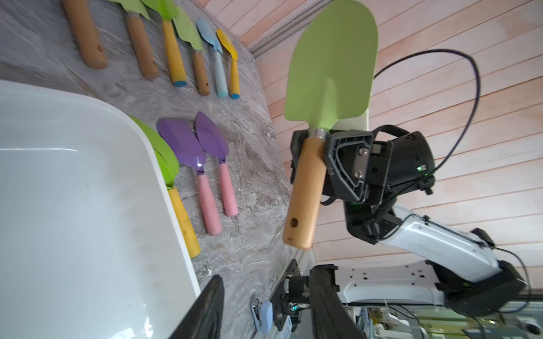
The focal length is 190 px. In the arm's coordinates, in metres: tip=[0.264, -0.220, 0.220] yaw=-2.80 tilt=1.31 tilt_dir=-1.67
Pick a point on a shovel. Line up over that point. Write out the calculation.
Shovel: pixel (174, 128)
Spot straight below the gripper: (91, 294)
Error right in the picture: about 0.014 m
Error up in the picture: about 0.217 m
Picture right, in the arm's axes = (cos(yaw), sin(yaw)) = (cos(-2.80), sin(-2.80)) = (-0.942, -0.335)
Picture up, in the arm's axes = (-sin(yaw), cos(yaw)) = (0.335, -0.942)
Move = error right * picture right + error up * picture up = 0.014 * (-0.942, -0.335) + 0.217 * (0.335, -0.942) = (0.060, -0.209) m
Target = tip + move = (0.264, -0.220) + (0.060, -0.209) = (0.324, -0.429) m
Length of the move = sqrt(0.060^2 + (-0.209)^2) = 0.217 m
Lined up already (within 0.02 m)? 0.217 >= 0.02, so no
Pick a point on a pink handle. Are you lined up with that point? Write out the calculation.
Pink handle: pixel (213, 226)
Spot straight below the gripper: (91, 294)
Error right in the picture: about 0.130 m
Error up in the picture: about 0.099 m
Picture right, in the arm's axes = (cos(yaw), sin(yaw)) = (cos(-2.80), sin(-2.80)) = (-0.942, -0.335)
Picture up, in the arm's axes = (-sin(yaw), cos(yaw)) = (0.335, -0.942)
Move = error right * picture right + error up * picture up = 0.130 * (-0.942, -0.335) + 0.099 * (0.335, -0.942) = (-0.089, -0.137) m
Target = tip + move = (0.264, -0.220) + (-0.089, -0.137) = (0.175, -0.357) m
Length of the move = sqrt((-0.089)^2 + (-0.137)^2) = 0.163 m
Lined up (within 0.02 m)? 0.163 >= 0.02, so no
